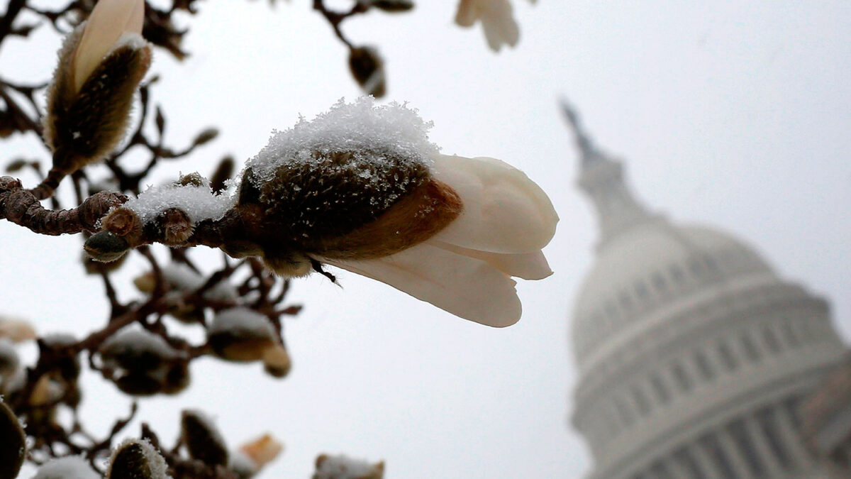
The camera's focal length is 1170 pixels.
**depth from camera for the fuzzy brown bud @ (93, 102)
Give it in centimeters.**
24.2

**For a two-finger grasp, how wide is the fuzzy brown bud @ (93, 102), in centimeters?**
1.7

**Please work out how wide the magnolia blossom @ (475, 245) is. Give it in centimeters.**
2.9

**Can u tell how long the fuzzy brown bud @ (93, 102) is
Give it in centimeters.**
3.1

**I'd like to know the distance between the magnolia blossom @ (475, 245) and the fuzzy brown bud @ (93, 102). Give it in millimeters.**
93

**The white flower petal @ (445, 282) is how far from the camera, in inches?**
8.2

